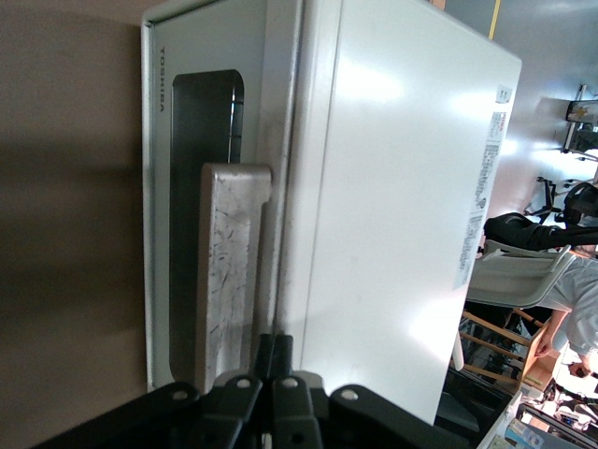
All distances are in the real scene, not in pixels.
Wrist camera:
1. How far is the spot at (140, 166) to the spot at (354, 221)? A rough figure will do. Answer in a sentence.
My estimate is 209 mm.
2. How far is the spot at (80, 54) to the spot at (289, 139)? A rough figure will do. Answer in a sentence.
My estimate is 204 mm.
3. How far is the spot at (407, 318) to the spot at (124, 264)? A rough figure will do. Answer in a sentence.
My estimate is 237 mm.
